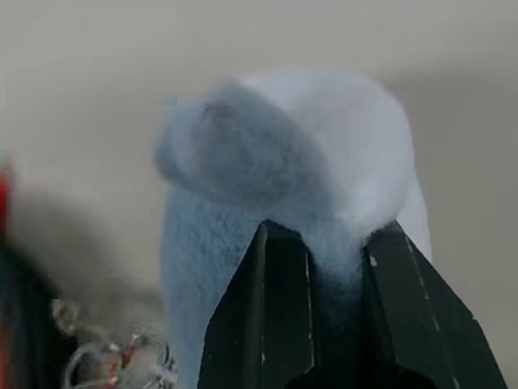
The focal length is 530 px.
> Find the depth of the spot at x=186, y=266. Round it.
approx. 9 cm
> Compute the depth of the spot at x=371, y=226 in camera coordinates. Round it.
approx. 7 cm
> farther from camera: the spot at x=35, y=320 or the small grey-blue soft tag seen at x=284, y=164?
the spot at x=35, y=320
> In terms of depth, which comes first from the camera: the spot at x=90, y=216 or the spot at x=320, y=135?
the spot at x=320, y=135
